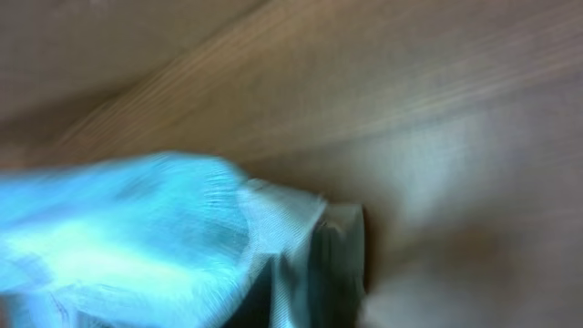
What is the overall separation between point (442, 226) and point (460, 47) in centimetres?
12.9

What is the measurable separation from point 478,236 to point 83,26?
14.63 inches

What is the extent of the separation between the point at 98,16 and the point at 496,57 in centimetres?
32.8

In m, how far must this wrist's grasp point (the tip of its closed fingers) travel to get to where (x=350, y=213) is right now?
0.146

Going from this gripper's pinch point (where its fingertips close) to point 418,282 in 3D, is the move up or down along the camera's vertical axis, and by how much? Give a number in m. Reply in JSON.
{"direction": "down", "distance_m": 0.051}

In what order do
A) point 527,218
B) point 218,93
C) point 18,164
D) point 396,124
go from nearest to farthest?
point 527,218 → point 396,124 → point 218,93 → point 18,164

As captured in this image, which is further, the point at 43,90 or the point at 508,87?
the point at 43,90

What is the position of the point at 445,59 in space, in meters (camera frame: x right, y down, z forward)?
(0.116, -0.076, 0.216)

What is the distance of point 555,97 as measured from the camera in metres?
0.185

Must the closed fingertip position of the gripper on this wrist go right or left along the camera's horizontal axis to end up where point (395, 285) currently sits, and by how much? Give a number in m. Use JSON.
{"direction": "right", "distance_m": 0.079}

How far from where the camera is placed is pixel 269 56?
0.952 ft

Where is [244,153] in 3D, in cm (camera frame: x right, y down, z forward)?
(-4.4, -0.9, 29.1)

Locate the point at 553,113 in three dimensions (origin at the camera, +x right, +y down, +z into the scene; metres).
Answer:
(0.167, -0.031, 0.184)

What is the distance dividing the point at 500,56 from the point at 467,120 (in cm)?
4.8

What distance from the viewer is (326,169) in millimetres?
250

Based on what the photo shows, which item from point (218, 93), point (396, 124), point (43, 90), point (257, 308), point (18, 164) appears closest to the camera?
point (257, 308)

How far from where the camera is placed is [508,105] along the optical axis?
19.5cm

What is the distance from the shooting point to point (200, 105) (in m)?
0.326

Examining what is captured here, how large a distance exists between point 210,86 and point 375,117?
0.183 m

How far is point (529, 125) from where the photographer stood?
0.189 metres

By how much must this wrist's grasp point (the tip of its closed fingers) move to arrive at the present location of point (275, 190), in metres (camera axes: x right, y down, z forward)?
(-0.012, -0.009, 0.175)

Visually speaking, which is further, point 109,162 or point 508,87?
point 109,162

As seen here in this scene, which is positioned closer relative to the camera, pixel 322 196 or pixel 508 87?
pixel 508 87

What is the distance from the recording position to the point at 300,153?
263mm

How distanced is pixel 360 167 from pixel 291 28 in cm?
14.9

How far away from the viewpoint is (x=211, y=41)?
1.079ft

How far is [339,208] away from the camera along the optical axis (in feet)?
0.785
